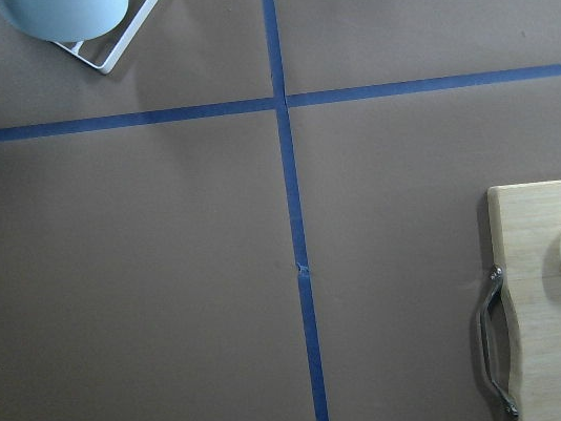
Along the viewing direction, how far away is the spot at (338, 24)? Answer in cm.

39.0

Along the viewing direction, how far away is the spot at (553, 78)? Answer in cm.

39.3

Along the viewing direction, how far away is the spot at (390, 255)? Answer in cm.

38.5

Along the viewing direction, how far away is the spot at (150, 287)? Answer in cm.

37.9

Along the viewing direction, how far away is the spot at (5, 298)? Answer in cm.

37.6

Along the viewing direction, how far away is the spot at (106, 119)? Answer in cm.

38.2

